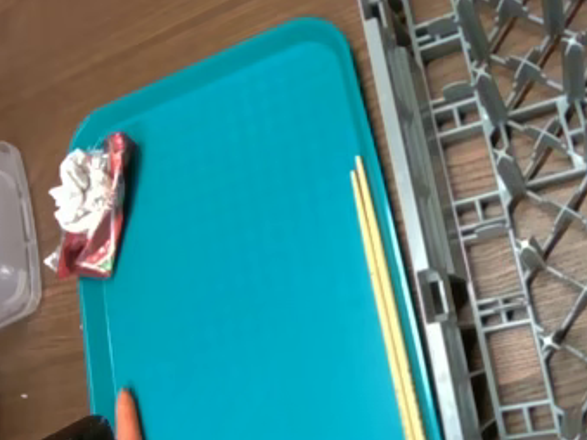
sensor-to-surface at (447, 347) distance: 29.3 cm
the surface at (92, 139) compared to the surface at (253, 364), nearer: the surface at (253, 364)
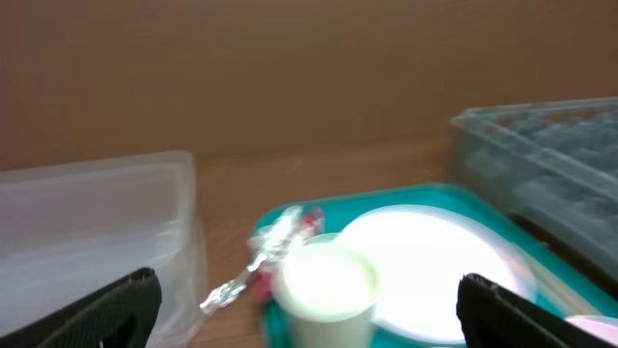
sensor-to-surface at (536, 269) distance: 32.9 cm
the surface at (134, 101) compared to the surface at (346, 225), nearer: the surface at (346, 225)
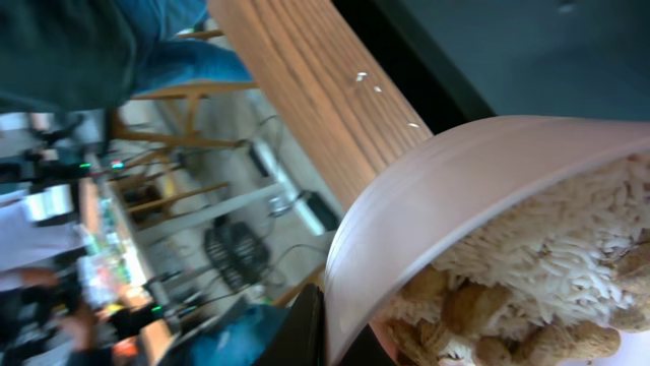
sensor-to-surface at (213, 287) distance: 220.8 cm
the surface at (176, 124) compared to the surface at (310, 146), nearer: the surface at (310, 146)
